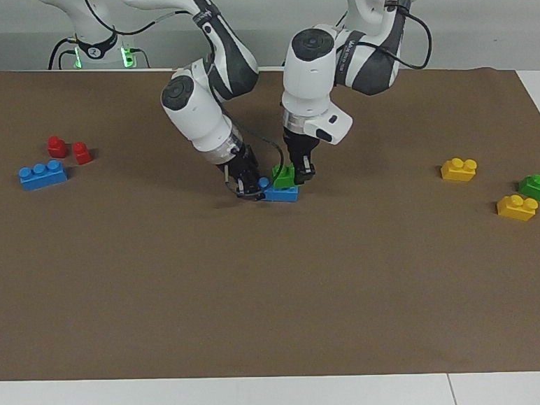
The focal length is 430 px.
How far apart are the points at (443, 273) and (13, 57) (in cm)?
191.9
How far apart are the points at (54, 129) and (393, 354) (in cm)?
93.1
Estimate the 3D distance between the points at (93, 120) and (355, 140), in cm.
68.7
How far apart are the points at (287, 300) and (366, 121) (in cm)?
52.8
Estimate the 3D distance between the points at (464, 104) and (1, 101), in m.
1.26
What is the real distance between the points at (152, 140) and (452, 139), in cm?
77.0
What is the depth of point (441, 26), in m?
1.94
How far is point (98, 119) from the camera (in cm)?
113.2
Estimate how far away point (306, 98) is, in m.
0.73
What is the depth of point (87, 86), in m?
1.20
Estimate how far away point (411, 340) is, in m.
0.82
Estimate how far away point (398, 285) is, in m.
0.89
